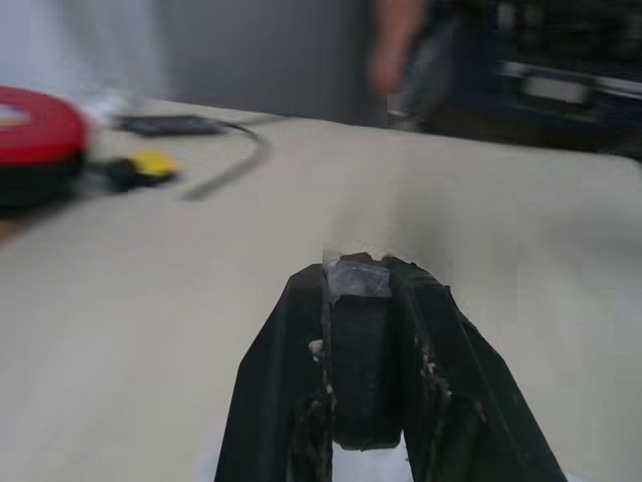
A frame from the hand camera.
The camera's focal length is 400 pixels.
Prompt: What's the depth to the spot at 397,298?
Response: I'd say 3.1 inches.

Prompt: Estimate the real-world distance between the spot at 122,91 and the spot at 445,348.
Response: 26.3 inches

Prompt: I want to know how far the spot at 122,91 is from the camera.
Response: 23.5 inches, roughly.

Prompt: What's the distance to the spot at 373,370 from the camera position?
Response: The spot at 373,370 sits about 2.9 inches away.

